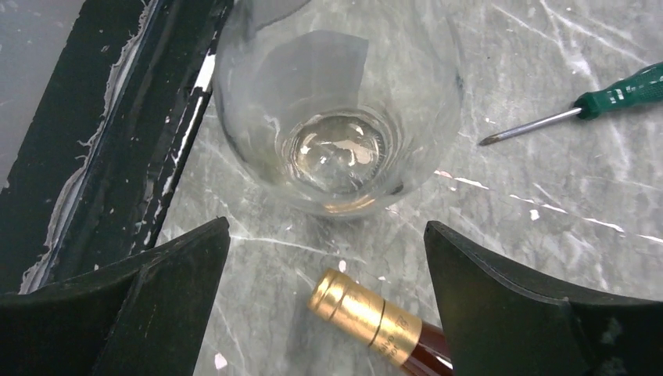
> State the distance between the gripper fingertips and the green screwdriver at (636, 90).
24.4 cm
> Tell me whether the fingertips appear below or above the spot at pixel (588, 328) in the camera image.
Above
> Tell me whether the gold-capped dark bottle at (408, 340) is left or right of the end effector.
Right
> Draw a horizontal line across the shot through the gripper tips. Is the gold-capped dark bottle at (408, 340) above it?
No
